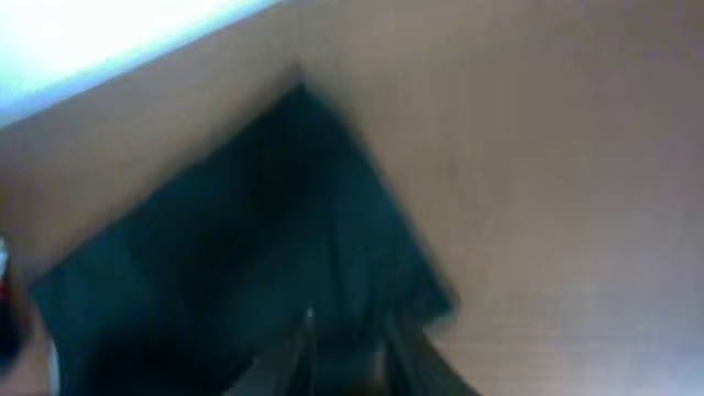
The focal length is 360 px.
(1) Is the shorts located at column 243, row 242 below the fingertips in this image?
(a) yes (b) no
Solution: b
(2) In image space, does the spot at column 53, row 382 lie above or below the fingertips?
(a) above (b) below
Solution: b
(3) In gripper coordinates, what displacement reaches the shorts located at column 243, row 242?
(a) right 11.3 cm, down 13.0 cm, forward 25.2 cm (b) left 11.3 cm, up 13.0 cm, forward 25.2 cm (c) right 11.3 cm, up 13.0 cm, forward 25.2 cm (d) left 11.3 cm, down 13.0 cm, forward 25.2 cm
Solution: d
